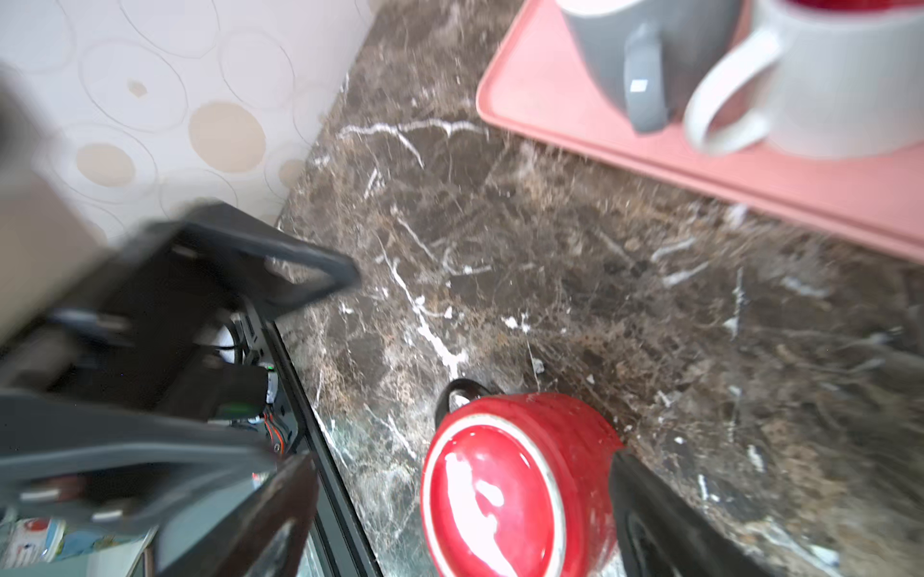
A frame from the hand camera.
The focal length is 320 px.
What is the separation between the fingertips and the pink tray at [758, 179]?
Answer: About 209 mm
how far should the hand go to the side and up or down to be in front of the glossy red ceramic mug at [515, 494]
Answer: Right by 23 mm, then down by 41 mm
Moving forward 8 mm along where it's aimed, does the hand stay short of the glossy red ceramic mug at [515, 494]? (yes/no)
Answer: Yes
